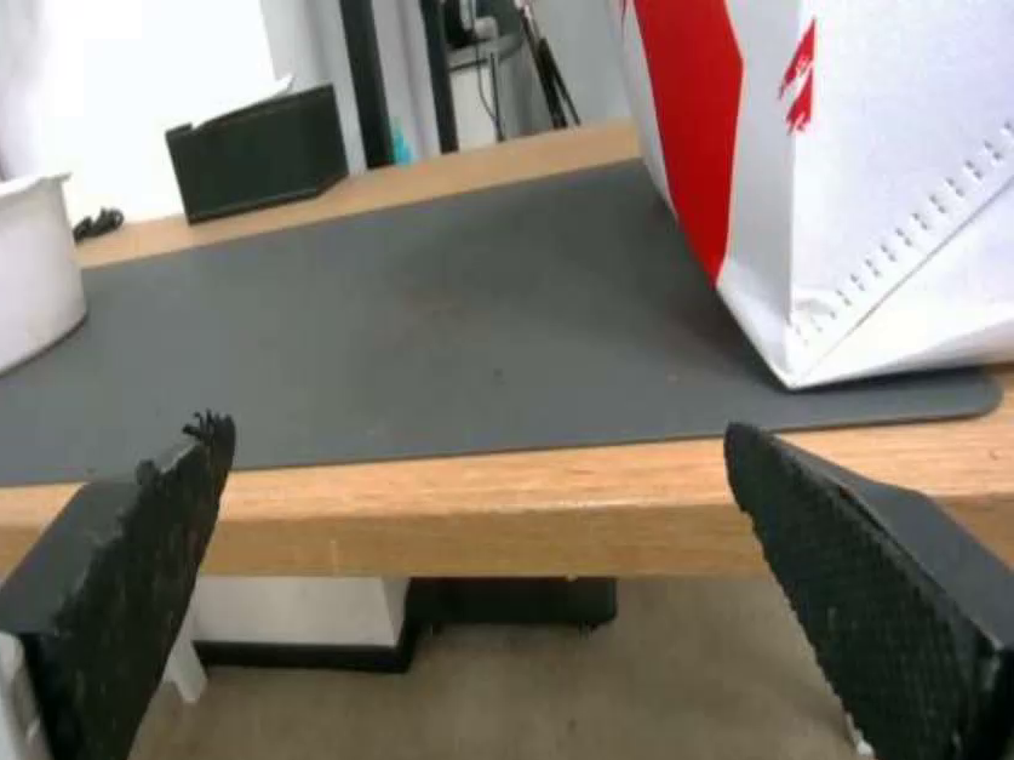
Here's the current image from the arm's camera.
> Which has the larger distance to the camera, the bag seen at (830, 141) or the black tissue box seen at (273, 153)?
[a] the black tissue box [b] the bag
a
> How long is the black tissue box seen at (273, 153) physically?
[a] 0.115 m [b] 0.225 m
b
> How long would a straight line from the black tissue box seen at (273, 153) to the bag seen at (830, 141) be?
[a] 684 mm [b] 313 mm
a
